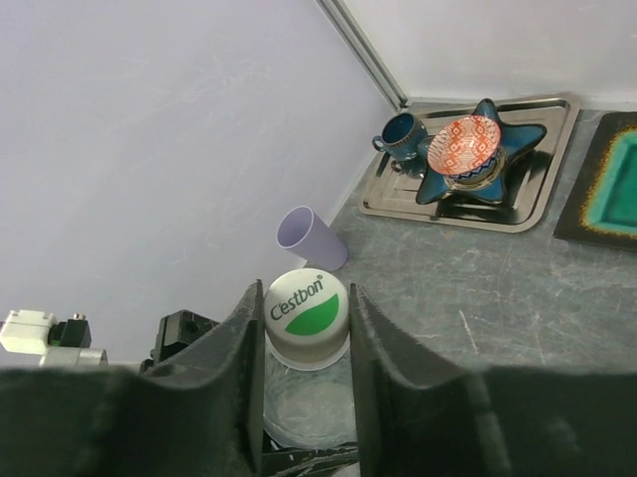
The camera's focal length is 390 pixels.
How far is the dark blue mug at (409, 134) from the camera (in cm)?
71.1
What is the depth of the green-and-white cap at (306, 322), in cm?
13.5
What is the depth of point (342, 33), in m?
0.786
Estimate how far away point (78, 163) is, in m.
0.594
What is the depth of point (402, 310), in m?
0.624
